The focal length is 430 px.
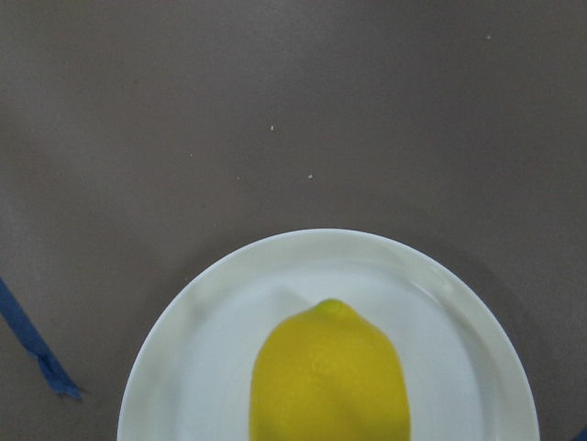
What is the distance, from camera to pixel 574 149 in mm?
224

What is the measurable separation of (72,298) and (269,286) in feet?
0.330

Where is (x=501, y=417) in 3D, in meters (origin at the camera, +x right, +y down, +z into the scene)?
(0.096, 0.090, 0.196)

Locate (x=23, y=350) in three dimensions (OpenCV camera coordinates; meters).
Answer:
(-0.136, 0.065, 0.214)

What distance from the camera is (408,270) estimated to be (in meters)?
0.205

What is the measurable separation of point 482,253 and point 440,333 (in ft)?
0.155

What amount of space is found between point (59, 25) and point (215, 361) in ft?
0.658

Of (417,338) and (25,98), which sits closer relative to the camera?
(417,338)

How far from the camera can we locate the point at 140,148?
0.737 feet

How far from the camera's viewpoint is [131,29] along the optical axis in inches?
9.18

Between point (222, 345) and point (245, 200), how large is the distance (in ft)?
0.239

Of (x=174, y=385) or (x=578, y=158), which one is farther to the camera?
(x=578, y=158)

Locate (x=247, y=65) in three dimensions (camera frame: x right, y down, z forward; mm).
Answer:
(-25, -84, 230)

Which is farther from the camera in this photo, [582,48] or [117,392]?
[582,48]

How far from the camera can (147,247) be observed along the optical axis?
8.60 inches

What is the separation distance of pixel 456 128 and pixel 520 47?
59 mm

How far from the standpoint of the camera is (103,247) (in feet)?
0.717

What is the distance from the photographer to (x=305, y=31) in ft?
0.762

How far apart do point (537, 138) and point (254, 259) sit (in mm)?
162

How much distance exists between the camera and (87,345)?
212 mm

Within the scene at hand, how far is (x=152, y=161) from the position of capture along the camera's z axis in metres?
0.224
